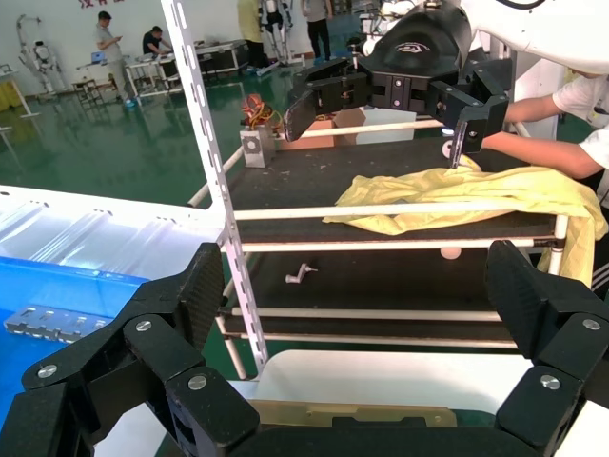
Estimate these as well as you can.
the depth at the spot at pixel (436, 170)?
1.308 m

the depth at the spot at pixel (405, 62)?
0.300 m

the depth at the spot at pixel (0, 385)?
0.424 m

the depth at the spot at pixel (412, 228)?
1.096 m

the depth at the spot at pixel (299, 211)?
1.177 m

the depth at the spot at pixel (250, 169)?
1.654 m

